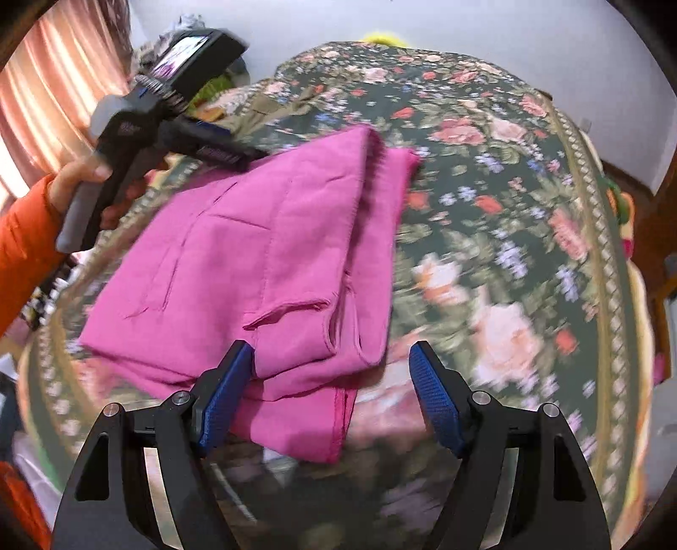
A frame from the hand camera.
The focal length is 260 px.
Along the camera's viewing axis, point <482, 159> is 8 in out.
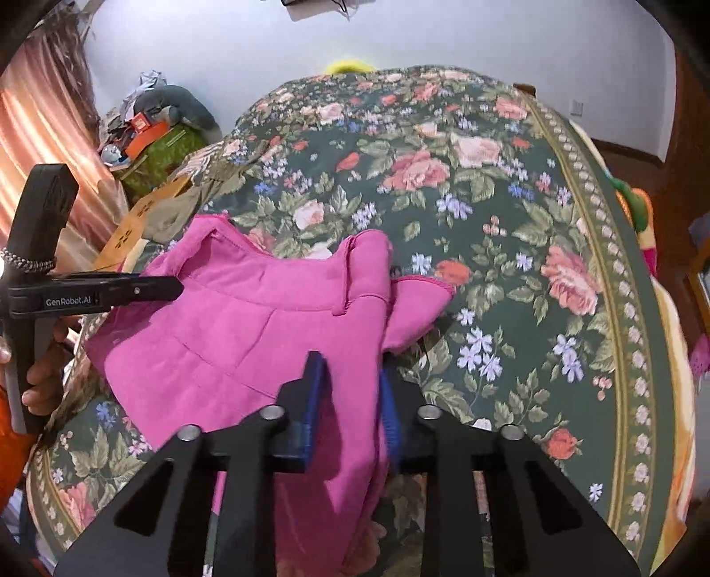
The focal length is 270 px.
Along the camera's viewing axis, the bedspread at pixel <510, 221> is 7 in out.
